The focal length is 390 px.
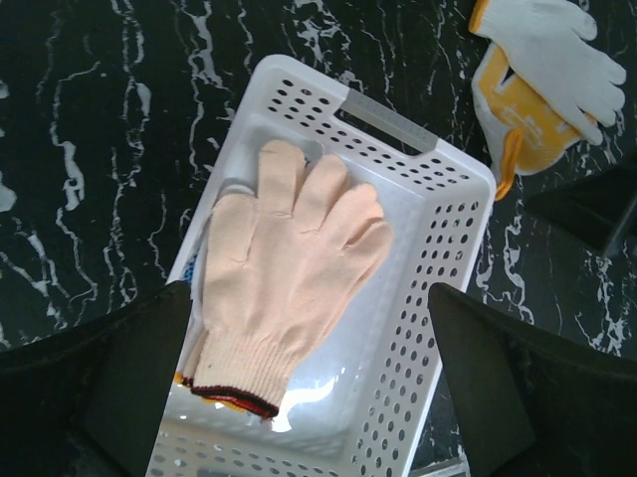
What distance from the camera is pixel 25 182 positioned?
11.30 inches

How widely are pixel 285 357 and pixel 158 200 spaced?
162 millimetres

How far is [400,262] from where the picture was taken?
379 mm

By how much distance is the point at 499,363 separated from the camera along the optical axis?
0.308 ft

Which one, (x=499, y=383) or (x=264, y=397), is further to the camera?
(x=264, y=397)

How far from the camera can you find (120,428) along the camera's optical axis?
97 mm

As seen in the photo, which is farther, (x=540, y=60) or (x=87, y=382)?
(x=540, y=60)

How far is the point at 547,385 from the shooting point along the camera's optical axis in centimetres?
7.5

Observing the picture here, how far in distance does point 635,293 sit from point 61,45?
2.175 ft

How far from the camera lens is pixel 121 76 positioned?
309mm

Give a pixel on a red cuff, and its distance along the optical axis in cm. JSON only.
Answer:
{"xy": [252, 402], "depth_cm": 29.3}

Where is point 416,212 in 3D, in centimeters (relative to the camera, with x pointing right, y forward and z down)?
(10.4, 38.3, -2.9)

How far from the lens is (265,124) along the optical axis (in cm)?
33.9

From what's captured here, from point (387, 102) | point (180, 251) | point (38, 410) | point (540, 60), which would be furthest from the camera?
point (540, 60)

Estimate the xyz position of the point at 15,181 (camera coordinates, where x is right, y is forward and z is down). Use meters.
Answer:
(-0.218, 0.285, -0.045)

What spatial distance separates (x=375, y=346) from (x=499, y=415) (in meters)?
0.279

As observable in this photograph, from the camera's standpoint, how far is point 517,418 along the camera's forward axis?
0.281ft

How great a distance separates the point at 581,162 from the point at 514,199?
114 mm
